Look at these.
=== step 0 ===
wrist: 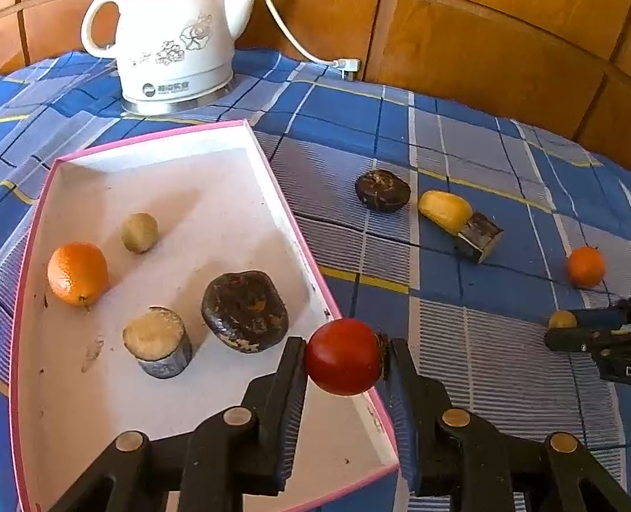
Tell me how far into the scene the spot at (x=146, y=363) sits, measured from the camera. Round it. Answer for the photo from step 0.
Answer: 16 centimeters
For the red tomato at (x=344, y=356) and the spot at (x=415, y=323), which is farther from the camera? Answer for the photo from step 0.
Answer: The spot at (x=415, y=323)
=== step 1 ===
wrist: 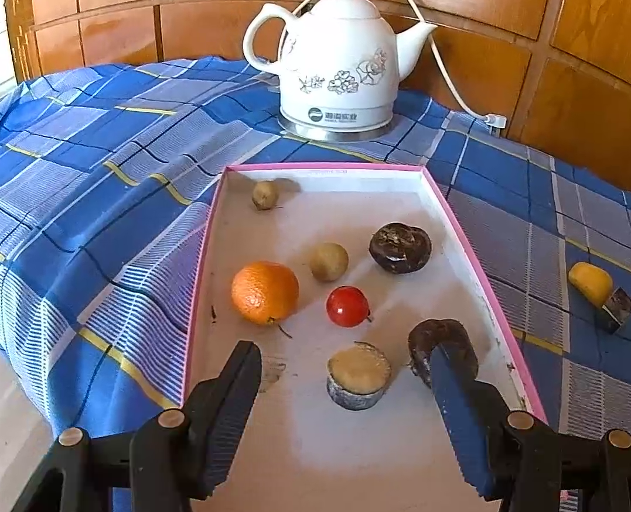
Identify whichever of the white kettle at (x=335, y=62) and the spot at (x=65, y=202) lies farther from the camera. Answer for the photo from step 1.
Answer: The white kettle at (x=335, y=62)
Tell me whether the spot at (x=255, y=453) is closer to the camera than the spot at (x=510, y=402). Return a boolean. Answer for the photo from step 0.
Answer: True
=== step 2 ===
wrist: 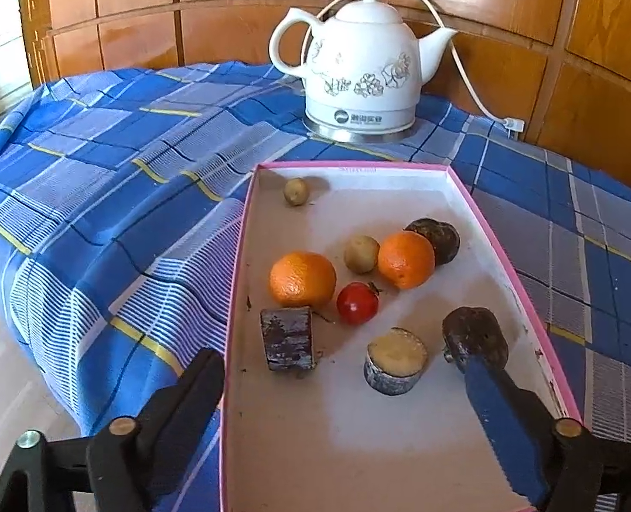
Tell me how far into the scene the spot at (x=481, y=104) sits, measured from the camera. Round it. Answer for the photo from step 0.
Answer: 50 centimeters
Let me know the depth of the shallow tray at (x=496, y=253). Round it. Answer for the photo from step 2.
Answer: 25 centimeters
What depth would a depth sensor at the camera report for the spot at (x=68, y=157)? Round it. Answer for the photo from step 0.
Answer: 26 centimeters
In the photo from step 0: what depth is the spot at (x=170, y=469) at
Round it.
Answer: 6 centimeters
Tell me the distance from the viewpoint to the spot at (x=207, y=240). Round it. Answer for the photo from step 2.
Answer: 27 centimeters
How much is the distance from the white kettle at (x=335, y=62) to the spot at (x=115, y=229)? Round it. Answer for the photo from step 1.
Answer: 28 centimeters
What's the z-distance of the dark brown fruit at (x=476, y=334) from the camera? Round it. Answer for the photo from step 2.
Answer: 19 centimeters
